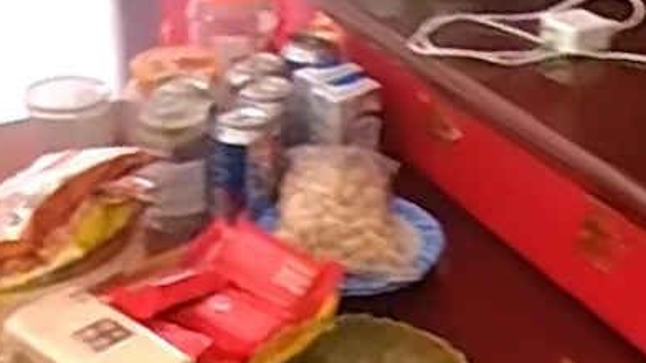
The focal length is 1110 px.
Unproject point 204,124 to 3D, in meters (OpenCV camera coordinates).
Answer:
(-0.115, -0.055, 1.073)

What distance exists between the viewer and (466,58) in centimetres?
96.6

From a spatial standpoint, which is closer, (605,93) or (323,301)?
(323,301)

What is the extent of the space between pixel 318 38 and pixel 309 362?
46.0 centimetres

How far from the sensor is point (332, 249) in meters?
0.943

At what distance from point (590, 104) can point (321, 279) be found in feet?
1.866

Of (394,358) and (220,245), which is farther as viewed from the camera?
(220,245)

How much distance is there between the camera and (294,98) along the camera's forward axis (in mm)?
1119

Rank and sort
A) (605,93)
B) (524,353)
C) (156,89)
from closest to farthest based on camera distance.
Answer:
(524,353) < (156,89) < (605,93)

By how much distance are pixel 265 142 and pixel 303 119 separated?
113 millimetres

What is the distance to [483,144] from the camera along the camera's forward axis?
106.6 centimetres

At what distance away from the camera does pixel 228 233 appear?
942 millimetres

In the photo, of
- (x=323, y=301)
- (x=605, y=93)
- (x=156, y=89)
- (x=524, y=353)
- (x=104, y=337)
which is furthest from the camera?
(x=605, y=93)

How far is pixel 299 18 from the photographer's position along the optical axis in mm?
1318

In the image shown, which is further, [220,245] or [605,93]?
[605,93]

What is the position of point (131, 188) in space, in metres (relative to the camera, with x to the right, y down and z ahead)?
(-0.148, 0.006, 0.863)

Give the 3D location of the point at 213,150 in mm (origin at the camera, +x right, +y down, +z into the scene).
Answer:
(-102, -29, 1045)

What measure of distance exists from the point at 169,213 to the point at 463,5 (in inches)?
14.35

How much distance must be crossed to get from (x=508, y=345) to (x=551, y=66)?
0.823ft

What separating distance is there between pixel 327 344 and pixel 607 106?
63.2cm

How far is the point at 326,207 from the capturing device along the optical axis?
3.168 ft

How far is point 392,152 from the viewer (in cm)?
112.7

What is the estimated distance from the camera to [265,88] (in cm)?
114.4
